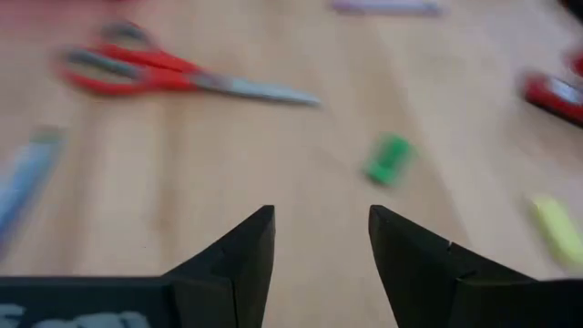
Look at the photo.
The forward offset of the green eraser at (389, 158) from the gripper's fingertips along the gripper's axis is 10.4 cm.
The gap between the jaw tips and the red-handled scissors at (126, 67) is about 19.4 cm.
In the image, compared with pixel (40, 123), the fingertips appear lower.
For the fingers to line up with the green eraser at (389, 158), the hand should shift 5.9 cm to the right.
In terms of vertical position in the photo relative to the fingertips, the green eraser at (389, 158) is further up.
